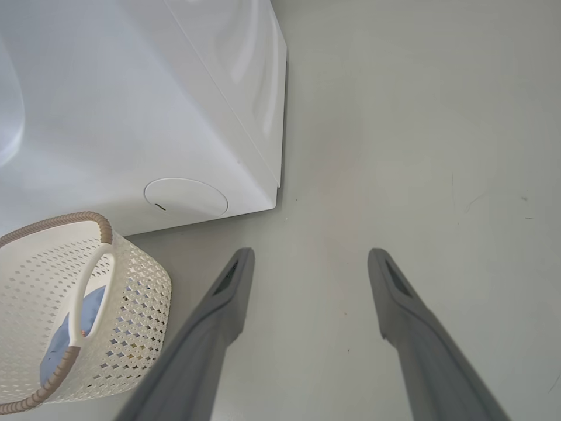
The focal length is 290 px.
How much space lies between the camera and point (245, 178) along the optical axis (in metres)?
0.349

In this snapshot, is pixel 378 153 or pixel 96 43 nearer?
pixel 96 43

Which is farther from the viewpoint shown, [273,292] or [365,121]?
[365,121]

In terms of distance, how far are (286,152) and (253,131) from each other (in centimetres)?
12.5

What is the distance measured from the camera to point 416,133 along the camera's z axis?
1.335ft

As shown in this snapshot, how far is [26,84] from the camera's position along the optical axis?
242 mm

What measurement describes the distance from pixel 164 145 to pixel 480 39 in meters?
0.524

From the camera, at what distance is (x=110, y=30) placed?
0.660ft

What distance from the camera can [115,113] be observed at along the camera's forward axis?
0.268m

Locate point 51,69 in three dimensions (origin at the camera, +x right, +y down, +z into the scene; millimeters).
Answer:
(-180, -111, 230)

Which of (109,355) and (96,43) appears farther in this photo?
(109,355)

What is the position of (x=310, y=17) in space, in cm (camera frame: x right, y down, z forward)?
(7.0, -45.8, 67.0)

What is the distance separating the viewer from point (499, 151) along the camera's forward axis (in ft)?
1.132

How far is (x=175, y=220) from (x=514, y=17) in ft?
2.144

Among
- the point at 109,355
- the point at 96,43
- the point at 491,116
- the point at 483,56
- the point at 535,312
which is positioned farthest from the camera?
the point at 483,56

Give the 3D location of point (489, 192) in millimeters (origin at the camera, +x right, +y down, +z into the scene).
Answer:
(250, -22, 325)

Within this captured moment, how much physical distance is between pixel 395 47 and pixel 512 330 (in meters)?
0.491

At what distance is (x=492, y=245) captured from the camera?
0.297 m

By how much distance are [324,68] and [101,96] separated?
0.426 meters

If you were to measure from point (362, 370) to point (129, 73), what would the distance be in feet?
1.132

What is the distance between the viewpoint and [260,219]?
436 mm

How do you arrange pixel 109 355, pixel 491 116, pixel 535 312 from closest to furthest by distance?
pixel 535 312 → pixel 109 355 → pixel 491 116

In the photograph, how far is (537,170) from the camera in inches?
12.43
